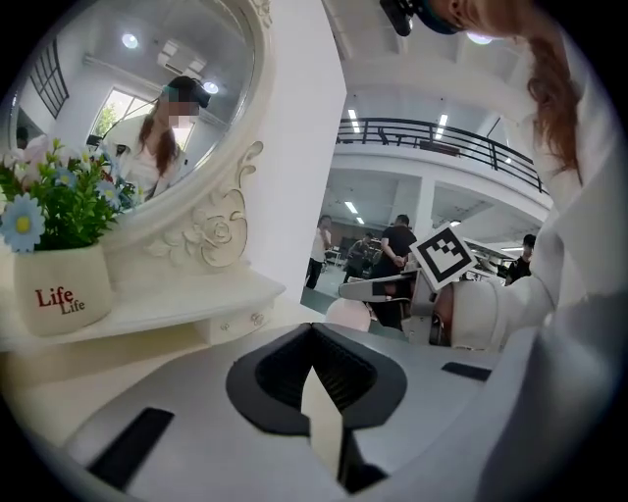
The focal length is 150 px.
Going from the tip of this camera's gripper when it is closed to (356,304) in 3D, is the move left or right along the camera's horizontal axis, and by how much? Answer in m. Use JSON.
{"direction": "right", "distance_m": 0.058}

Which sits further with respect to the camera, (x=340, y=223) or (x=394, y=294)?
(x=340, y=223)

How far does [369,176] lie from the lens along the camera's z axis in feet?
8.552

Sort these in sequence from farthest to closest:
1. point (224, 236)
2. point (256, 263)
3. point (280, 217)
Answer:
point (280, 217), point (256, 263), point (224, 236)

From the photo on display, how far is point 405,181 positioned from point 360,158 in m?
0.922

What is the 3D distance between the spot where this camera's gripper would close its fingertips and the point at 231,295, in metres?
0.202

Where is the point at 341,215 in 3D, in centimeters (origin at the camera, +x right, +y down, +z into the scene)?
(80.0, -100.0, 404.3)

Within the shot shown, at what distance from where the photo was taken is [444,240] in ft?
0.477

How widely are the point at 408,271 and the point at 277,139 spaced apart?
44.7cm

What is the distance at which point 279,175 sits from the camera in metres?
0.411

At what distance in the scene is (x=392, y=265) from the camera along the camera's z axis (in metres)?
1.891

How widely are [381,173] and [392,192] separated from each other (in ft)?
3.005

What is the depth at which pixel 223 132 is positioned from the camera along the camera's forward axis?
22.6cm

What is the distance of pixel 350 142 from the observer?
2.639 metres

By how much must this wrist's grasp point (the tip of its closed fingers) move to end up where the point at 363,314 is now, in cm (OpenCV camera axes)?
(6.9, 4.4, 10.0)

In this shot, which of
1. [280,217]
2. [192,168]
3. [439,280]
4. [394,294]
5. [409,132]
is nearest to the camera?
[439,280]

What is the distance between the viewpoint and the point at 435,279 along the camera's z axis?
140 mm

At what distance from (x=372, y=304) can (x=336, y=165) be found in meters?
2.897

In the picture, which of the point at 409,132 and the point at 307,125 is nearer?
the point at 307,125

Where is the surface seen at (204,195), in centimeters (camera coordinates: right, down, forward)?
(-20.3, -10.3, 23.0)

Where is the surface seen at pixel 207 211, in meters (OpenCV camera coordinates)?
(-0.205, -0.077, 0.247)

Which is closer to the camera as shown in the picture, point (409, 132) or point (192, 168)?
point (192, 168)

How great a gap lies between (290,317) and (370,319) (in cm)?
23.2

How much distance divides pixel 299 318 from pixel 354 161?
2803 mm

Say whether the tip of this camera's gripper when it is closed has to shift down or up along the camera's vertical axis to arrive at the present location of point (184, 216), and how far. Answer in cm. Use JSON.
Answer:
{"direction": "up", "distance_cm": 11.5}

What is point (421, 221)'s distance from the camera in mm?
1939

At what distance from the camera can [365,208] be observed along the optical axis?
374.2 cm
